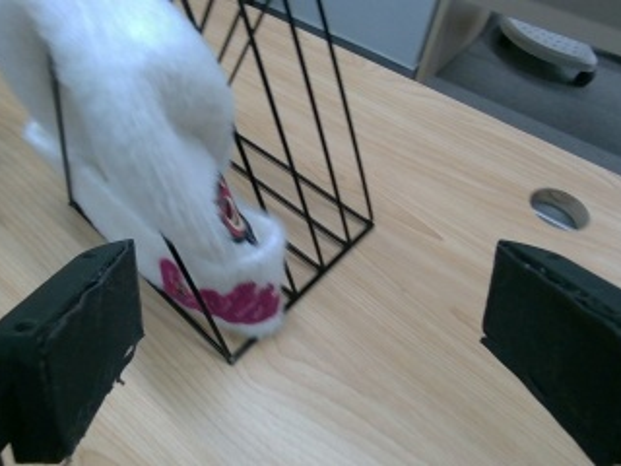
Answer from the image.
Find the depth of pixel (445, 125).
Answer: ~44.2 centimeters
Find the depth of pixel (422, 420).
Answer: ~25.9 centimeters
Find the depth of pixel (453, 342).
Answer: ~29.3 centimeters
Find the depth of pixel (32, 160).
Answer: ~35.5 centimeters
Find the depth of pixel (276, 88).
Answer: ~45.5 centimeters
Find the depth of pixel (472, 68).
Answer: ~164.9 centimeters
